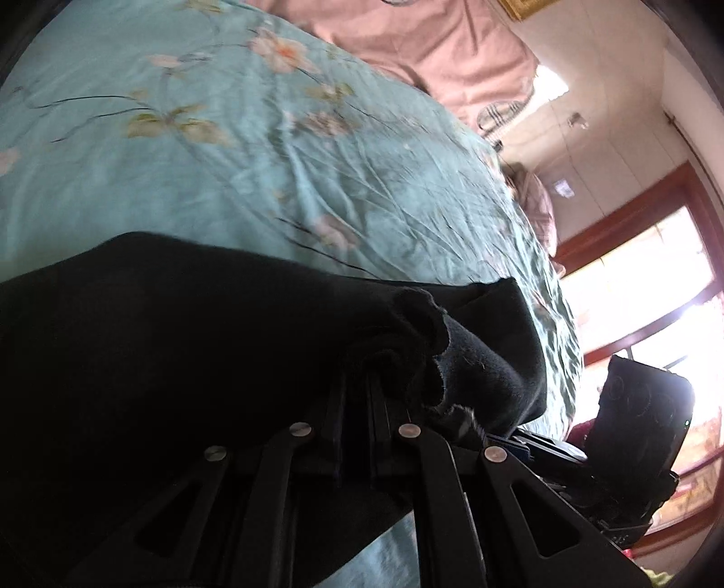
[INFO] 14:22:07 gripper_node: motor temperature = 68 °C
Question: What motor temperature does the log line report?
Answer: 68 °C

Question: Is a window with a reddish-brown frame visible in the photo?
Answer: Yes, a window with a reddish-brown frame is visible on the right side.

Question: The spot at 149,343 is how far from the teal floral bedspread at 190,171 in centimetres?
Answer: 10.8 cm

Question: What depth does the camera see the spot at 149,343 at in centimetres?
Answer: 8.0 cm

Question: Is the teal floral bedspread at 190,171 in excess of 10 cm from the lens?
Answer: Yes

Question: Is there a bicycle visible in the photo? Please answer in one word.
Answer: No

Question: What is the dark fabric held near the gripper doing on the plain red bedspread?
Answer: The bedspread is not plain red; it is teal with a floral pattern, and the dark fabric is lying on it.

